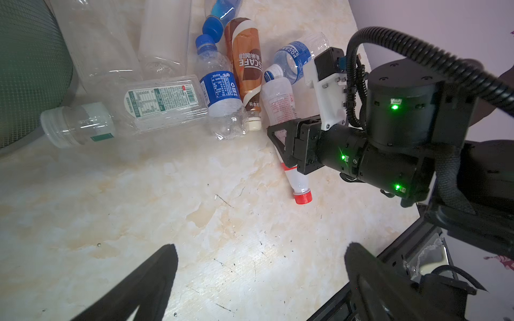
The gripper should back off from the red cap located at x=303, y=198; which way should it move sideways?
left

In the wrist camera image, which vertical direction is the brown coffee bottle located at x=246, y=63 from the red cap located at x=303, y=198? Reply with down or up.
up

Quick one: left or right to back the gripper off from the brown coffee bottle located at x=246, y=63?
right

